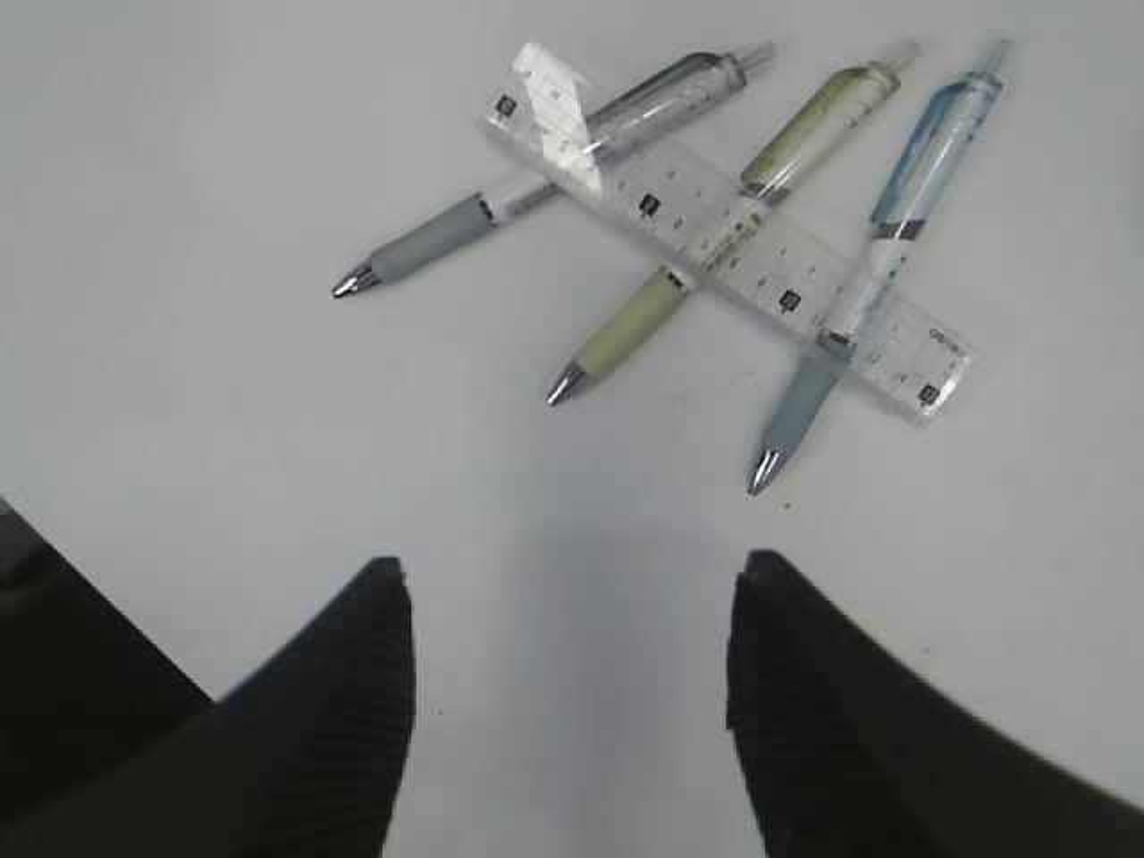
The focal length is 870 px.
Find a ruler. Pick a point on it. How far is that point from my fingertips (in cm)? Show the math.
Where the fingertips would meet: at (568, 580), depth ≈ 12.1 cm
Ruler: at (782, 283), depth ≈ 26.4 cm
Ahead = object depth − fingertip depth = 26.4 − 12.1 = 14.3 cm
Right of the fingertips ≈ 6.3 cm
Down from the fingertips ≈ -5.9 cm
Distance = √(ahead² + right² + down²) = √(14.3² + 6.3² + (-5.9)²) = 16.7 cm
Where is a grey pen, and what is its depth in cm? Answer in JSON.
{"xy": [469, 224], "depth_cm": 26.6}
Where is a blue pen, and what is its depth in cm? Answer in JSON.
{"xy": [808, 385], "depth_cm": 26.8}
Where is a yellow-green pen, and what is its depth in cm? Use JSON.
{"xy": [630, 319], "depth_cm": 26.8}
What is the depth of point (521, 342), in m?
0.280
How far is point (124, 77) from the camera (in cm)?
27.4
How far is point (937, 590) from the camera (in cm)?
28.6
